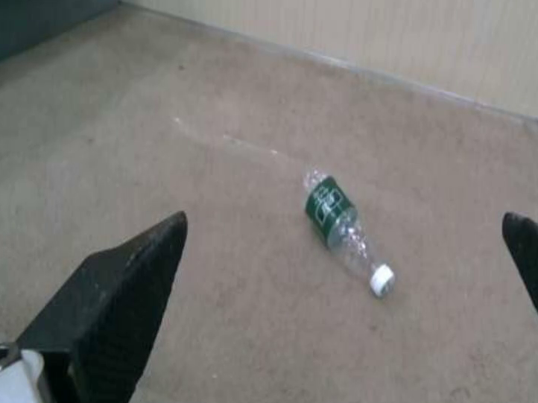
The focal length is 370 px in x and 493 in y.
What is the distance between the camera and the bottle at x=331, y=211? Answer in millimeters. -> I'd say 495 mm.
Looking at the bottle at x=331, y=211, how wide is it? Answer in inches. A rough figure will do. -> Roughly 2 in.
